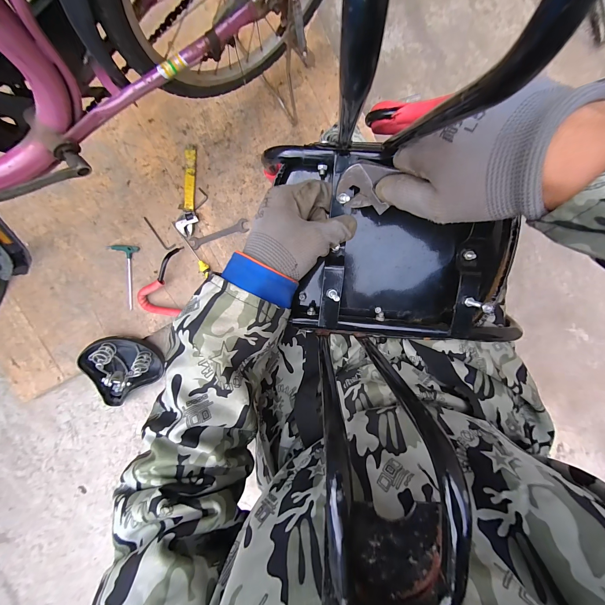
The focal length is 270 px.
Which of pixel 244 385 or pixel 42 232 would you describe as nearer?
pixel 244 385

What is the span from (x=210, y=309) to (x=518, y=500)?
260 mm

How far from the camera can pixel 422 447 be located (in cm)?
23.2

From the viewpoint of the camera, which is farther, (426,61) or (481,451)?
(426,61)

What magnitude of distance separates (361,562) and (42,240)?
3.448 ft

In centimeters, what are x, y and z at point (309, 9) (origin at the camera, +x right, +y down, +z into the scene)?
(1.5, -62.8, 57.3)

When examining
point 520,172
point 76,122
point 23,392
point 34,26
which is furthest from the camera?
point 23,392

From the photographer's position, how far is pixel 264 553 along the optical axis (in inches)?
6.70

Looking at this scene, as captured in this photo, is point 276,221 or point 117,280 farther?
point 117,280

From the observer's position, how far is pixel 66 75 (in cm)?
38.9

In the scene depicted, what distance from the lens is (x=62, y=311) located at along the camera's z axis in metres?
0.793

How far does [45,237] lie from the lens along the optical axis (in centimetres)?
76.9

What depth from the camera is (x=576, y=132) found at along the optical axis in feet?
0.477

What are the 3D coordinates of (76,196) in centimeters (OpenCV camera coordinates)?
(-63.7, -30.0, 75.4)

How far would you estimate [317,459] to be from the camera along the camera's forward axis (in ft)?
0.781

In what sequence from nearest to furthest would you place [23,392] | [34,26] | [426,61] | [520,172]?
[520,172], [34,26], [426,61], [23,392]

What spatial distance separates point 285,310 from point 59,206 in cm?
88.4

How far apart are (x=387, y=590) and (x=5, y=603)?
1665 millimetres

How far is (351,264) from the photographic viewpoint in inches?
12.34

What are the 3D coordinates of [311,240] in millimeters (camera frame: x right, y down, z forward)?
(8, -54, 233)

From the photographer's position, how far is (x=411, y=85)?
726 millimetres

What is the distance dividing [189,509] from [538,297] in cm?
103.7

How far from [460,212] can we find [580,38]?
3.262ft
